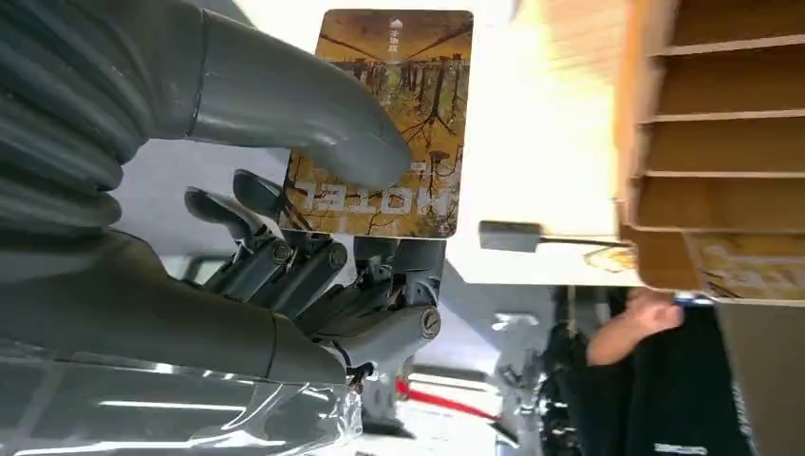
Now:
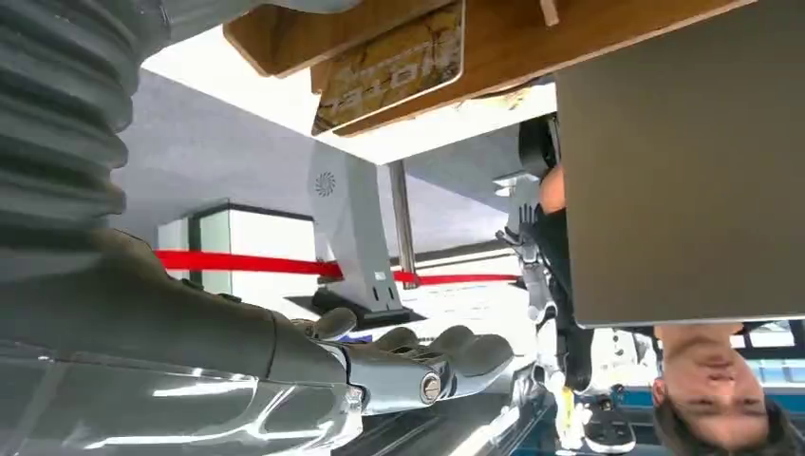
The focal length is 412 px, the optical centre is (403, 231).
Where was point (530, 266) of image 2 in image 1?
[527, 413]
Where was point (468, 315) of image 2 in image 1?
[425, 443]
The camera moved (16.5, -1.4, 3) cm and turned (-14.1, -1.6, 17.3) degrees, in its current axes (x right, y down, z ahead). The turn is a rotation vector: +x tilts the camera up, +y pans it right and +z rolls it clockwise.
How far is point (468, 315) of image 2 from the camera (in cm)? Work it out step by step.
Same point in image 1: (425, 443)
Lens distortion: small
With the camera's turn undone = (425, 443) rotated by (14.1, 1.6, -17.3) degrees = (477, 313)
Parallax in x = 477 − 468 = 9 px, too small to triangulate
Depth by eye ≈ 663.2 cm
